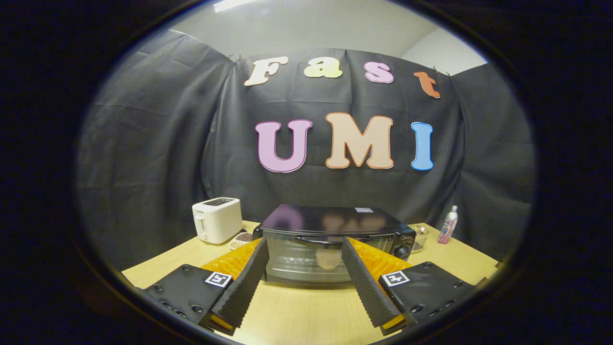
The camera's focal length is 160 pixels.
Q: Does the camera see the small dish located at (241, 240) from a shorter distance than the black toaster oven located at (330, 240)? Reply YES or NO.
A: NO
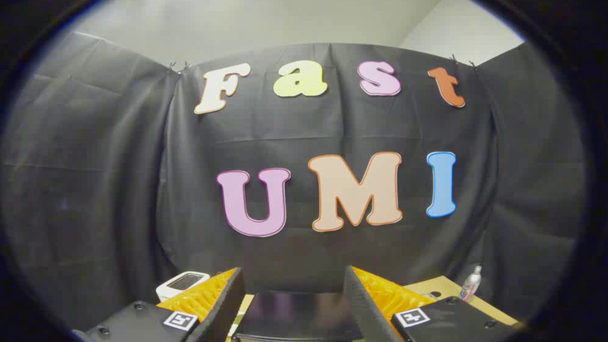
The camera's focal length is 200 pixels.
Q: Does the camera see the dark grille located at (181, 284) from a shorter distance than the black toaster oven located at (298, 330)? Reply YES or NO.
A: NO
